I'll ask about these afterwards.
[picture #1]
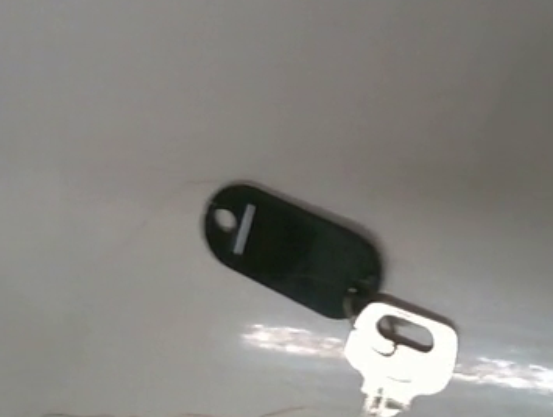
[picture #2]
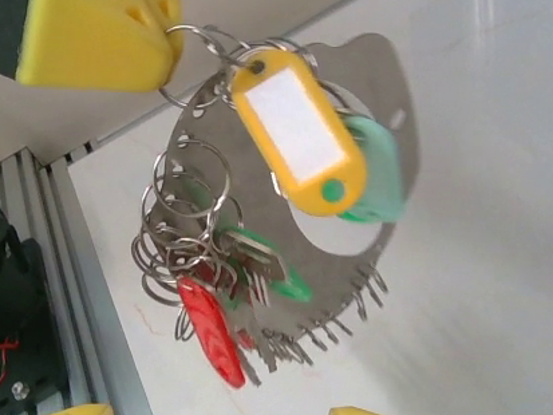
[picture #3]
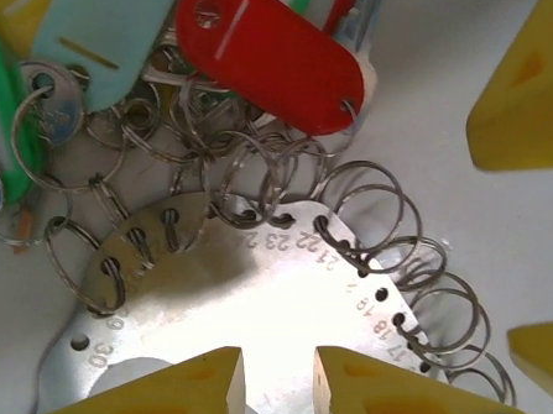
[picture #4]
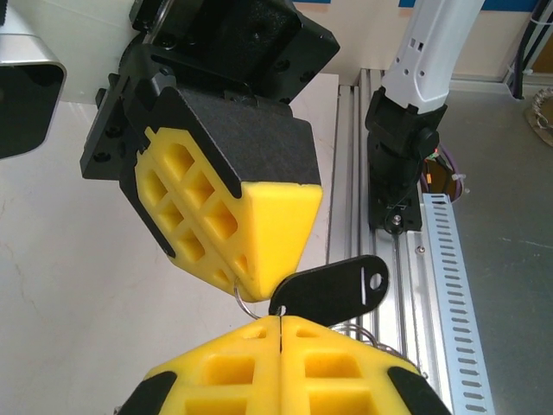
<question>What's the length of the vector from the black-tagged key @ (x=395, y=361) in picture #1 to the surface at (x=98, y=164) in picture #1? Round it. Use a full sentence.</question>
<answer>The Euclidean distance from the black-tagged key @ (x=395, y=361) in picture #1 to the surface at (x=98, y=164) in picture #1 measures 9 centimetres.</answer>
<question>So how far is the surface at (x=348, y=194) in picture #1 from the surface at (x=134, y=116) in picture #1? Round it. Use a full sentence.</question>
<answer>Measured in 3D, the distance from the surface at (x=348, y=194) in picture #1 to the surface at (x=134, y=116) in picture #1 is 6 centimetres.</answer>
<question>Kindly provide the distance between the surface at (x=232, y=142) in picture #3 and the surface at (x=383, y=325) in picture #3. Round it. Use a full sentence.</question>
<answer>The segment joining the surface at (x=232, y=142) in picture #3 and the surface at (x=383, y=325) in picture #3 has a length of 7 centimetres.</answer>
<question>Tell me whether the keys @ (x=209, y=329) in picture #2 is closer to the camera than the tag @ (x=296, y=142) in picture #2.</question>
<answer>no</answer>
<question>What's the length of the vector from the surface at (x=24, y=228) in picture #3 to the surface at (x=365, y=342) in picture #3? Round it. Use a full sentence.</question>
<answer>The surface at (x=24, y=228) in picture #3 and the surface at (x=365, y=342) in picture #3 are 9 centimetres apart.</answer>
